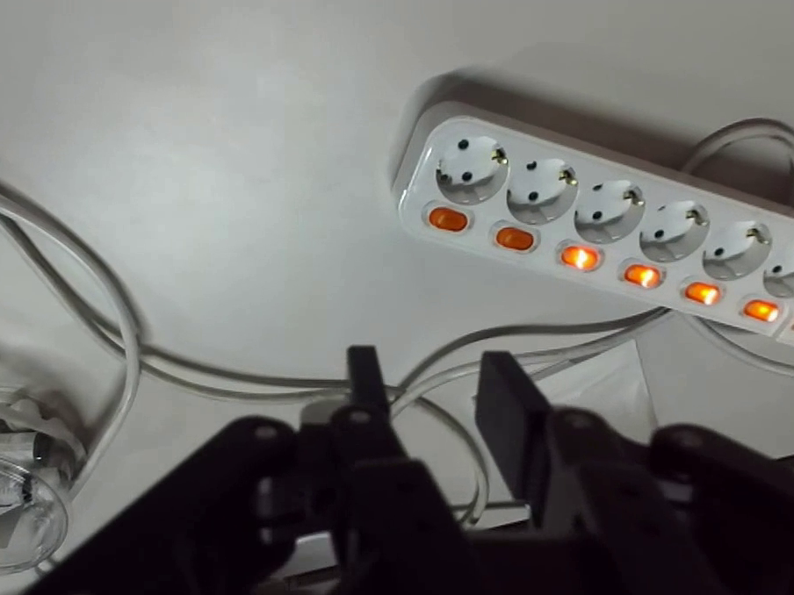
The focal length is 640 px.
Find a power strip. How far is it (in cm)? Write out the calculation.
Pixel: (517, 194)
Opposite edges: (622, 295), (662, 168)
Size in the image = sqrt((662 - 622)^2 + (295 - 168)^2) = 133 px
True size ≈ 7.7 cm
Distance from the camera = focal length * true size / size in the image = 640 * 7.7 / 133 = 37.1 cm
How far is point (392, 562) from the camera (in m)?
0.082
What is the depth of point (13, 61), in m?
0.347
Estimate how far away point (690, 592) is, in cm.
7.4
